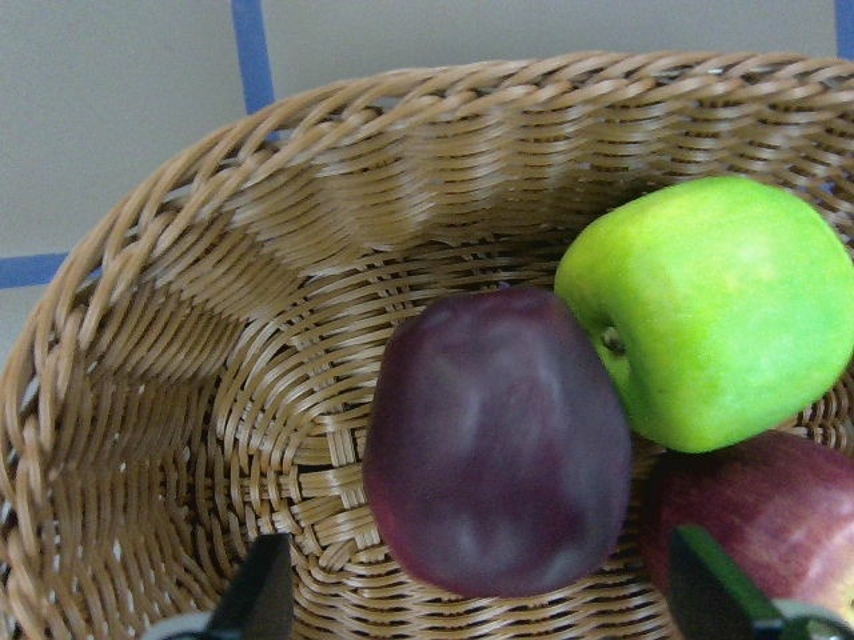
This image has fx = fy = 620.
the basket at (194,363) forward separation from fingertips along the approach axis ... 1.4 in
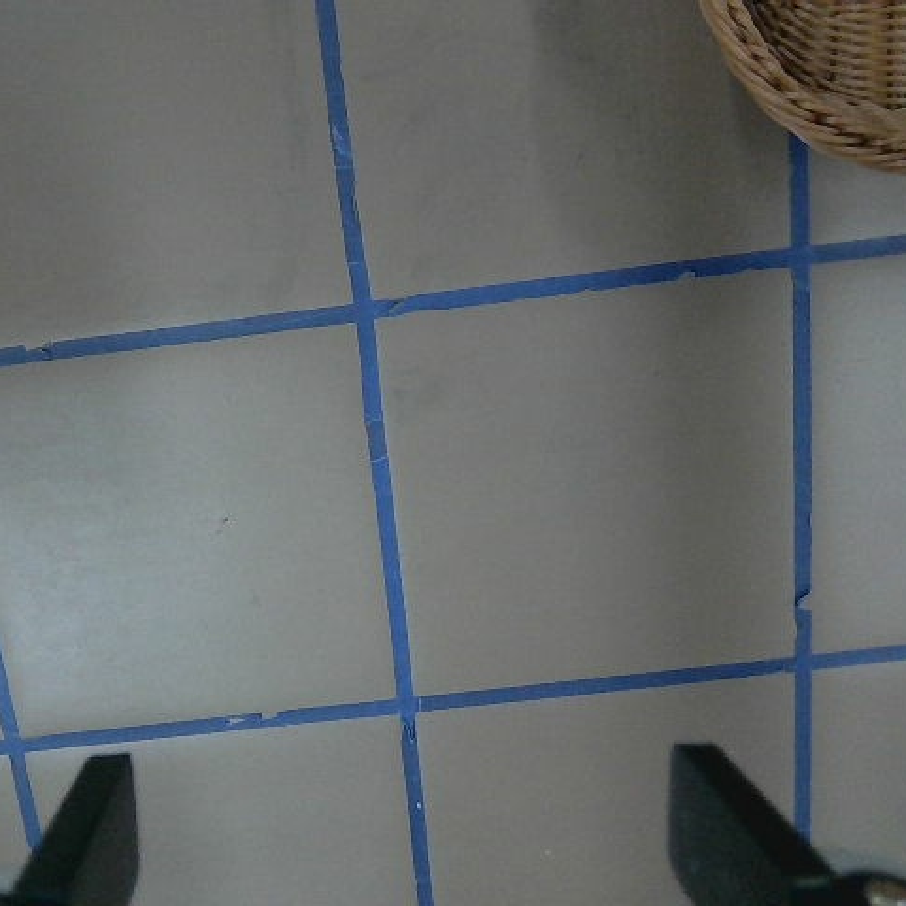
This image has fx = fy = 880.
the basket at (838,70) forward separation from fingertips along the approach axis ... 12.0 in
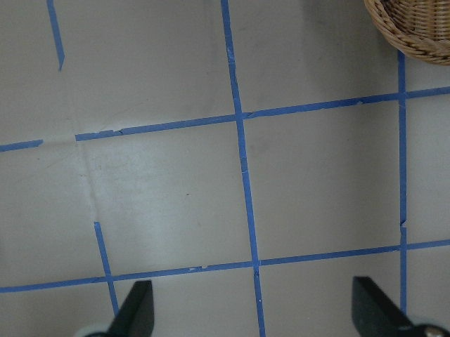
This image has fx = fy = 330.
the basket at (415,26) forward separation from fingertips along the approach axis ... 11.9 in
